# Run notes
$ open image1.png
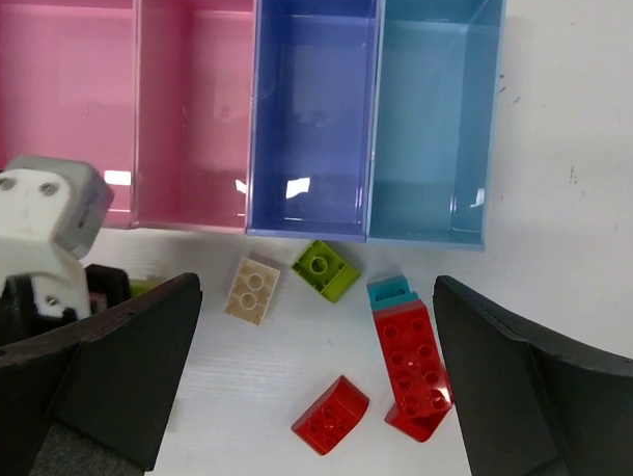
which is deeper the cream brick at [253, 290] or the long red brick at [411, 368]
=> The cream brick.
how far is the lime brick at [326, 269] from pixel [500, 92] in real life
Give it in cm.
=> 19 cm.
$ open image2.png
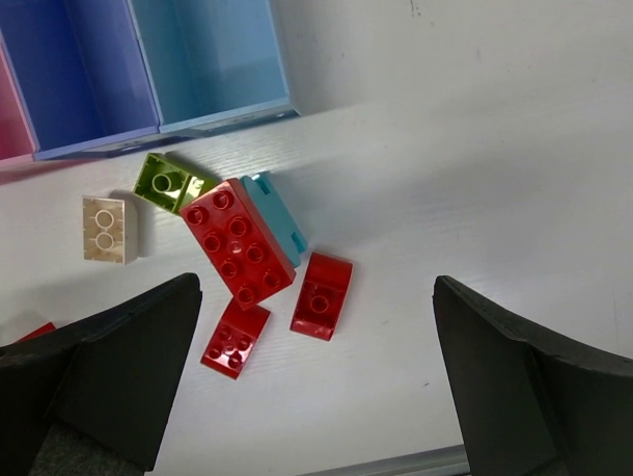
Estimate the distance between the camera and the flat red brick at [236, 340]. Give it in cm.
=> 31 cm.
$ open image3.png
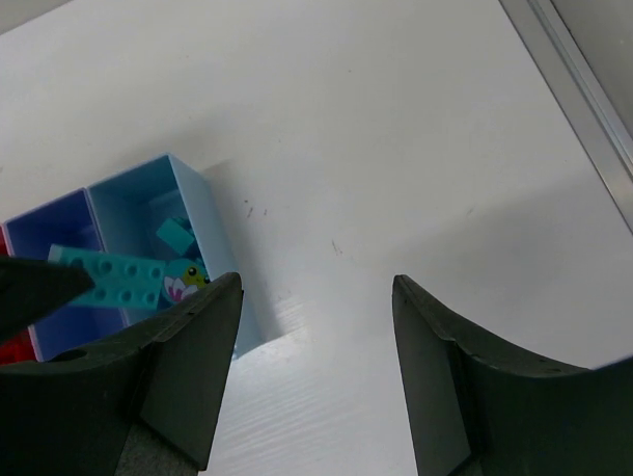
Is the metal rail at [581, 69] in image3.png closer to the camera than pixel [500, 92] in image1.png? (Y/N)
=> N.
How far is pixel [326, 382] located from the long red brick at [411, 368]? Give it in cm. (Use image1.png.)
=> 12 cm.
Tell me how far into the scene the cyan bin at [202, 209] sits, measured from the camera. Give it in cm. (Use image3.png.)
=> 35 cm.
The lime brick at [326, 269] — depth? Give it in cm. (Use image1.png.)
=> 31 cm.
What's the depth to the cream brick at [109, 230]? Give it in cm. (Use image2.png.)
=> 29 cm.
